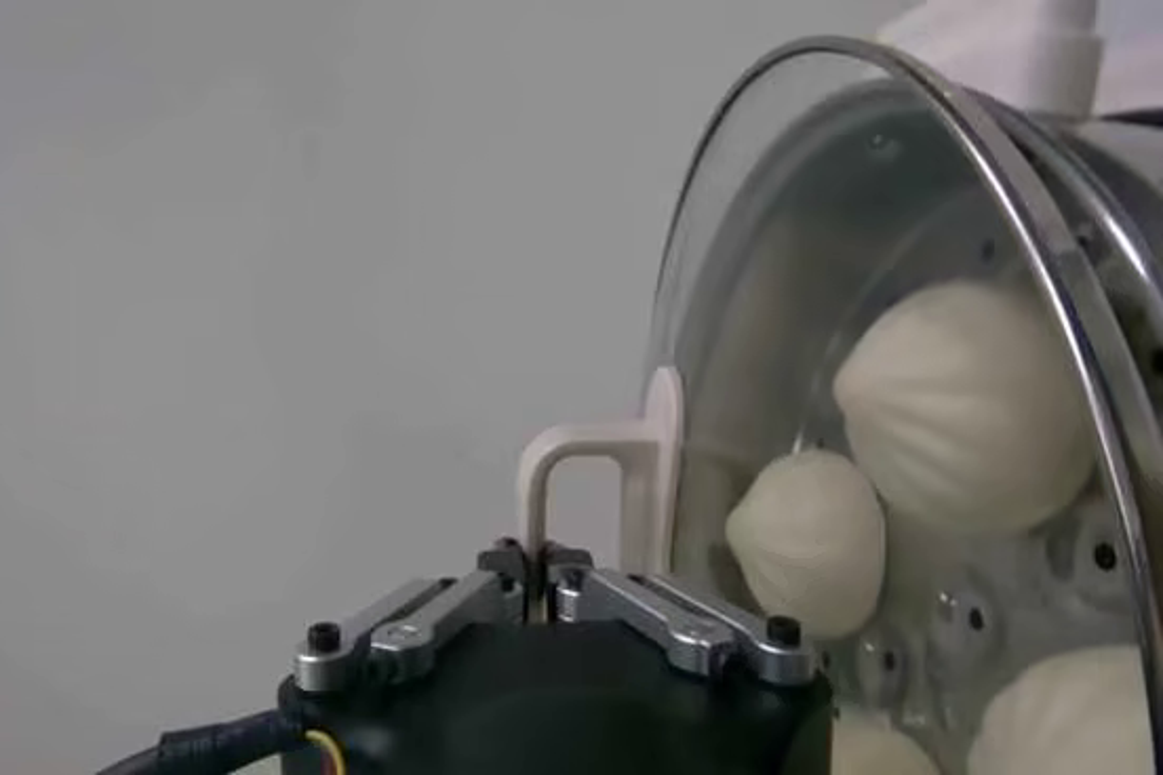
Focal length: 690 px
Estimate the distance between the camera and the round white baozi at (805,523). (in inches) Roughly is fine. 11 in.
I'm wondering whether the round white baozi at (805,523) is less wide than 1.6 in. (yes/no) No.
